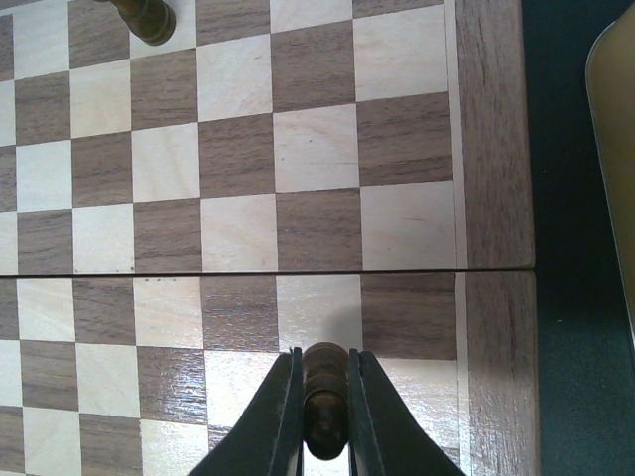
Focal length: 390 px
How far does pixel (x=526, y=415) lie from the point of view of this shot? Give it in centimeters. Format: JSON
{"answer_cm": 12}

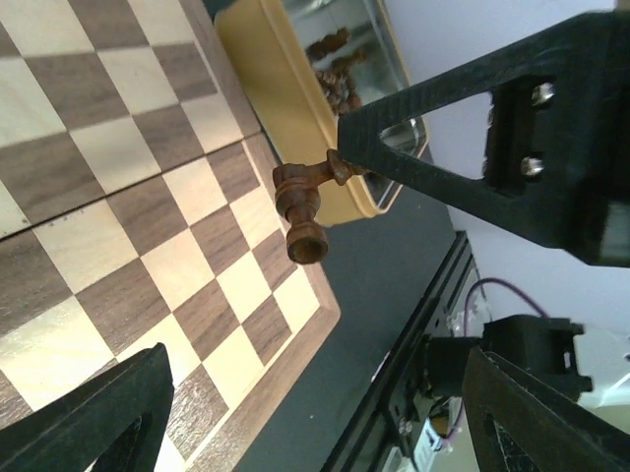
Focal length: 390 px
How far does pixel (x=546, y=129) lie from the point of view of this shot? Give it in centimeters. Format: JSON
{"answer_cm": 11}

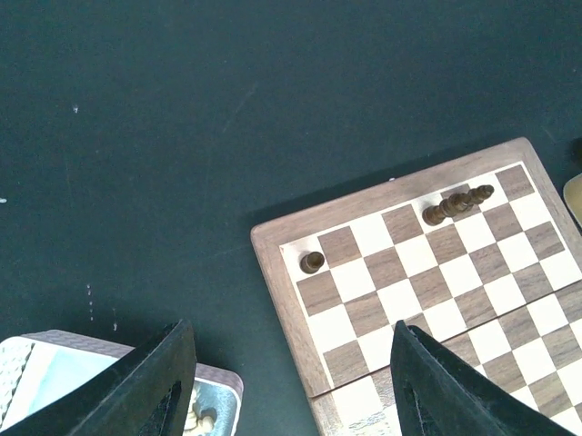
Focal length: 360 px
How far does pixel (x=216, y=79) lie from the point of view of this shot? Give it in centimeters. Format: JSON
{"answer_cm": 35}

